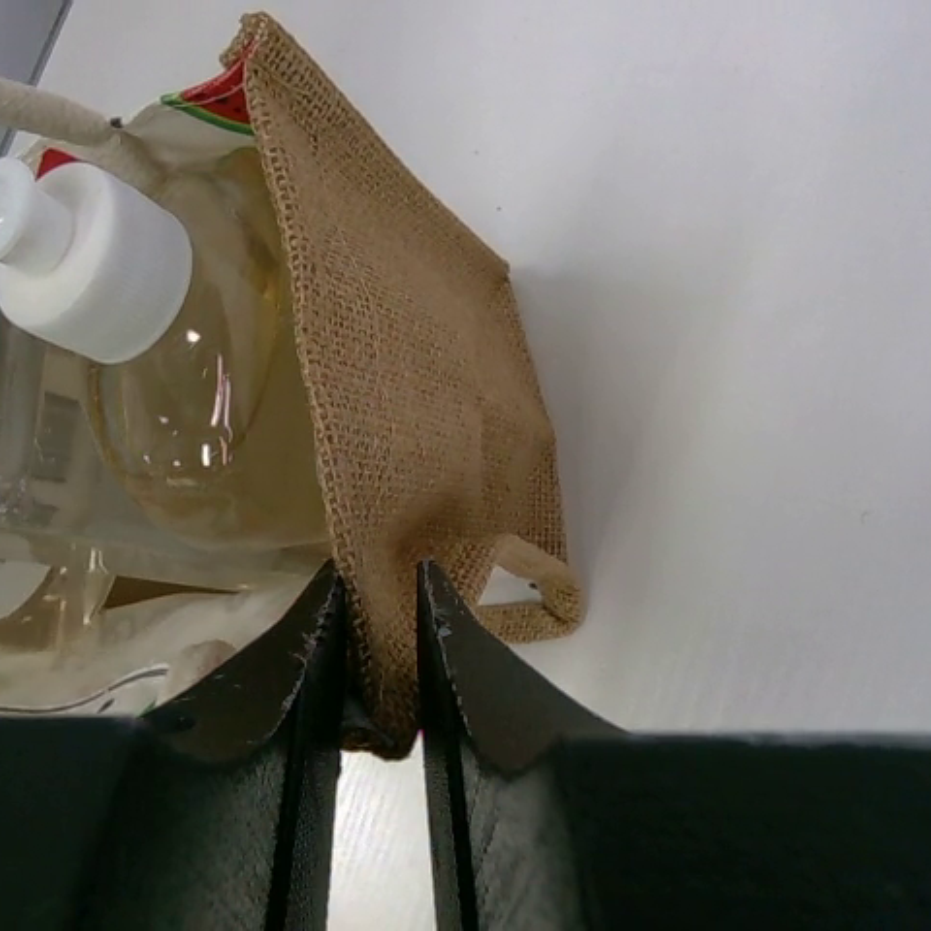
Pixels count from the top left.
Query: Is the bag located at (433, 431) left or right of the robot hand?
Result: right
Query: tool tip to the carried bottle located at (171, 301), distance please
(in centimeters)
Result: 6.4 centimetres
